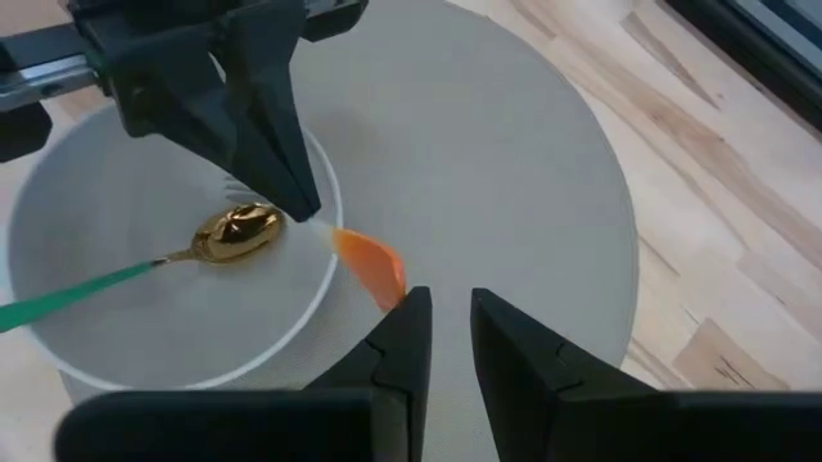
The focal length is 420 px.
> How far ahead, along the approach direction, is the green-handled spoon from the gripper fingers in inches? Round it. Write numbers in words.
five inches
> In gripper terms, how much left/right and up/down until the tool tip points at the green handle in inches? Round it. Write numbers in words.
seven inches to the left, then two inches down
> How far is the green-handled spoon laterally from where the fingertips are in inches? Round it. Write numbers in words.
four inches to the left
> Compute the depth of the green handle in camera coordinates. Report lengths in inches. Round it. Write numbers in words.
seven inches
